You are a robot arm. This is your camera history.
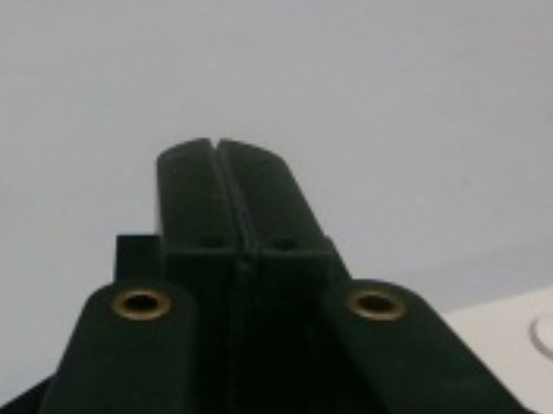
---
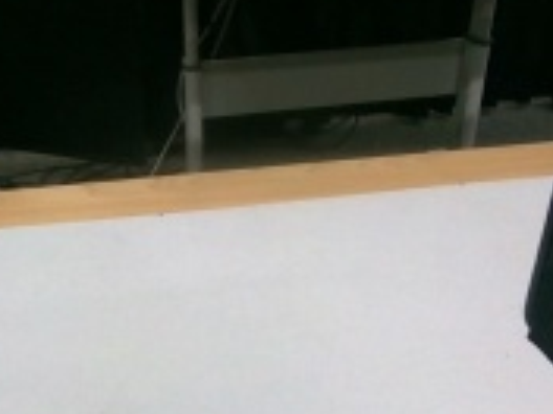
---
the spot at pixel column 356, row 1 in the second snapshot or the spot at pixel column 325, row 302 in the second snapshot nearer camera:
The spot at pixel column 325, row 302 in the second snapshot
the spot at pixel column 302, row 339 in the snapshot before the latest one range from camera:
3.4 inches
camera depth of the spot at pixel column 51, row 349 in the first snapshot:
8.3 inches
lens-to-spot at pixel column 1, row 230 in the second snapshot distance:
16.6 inches
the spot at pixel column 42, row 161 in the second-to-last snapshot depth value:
10.8 inches
